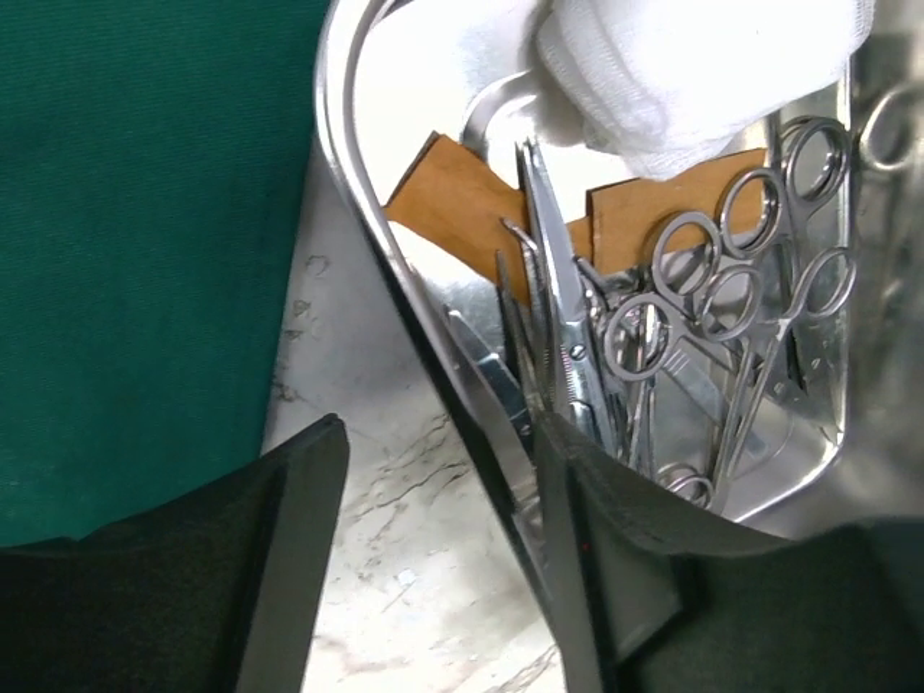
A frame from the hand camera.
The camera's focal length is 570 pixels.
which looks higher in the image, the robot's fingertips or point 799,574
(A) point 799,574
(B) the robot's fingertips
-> (B)
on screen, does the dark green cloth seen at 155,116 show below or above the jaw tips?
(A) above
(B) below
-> (A)
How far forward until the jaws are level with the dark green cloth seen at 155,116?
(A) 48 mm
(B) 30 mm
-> (B)
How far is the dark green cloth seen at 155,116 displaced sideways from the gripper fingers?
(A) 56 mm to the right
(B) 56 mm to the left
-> (B)
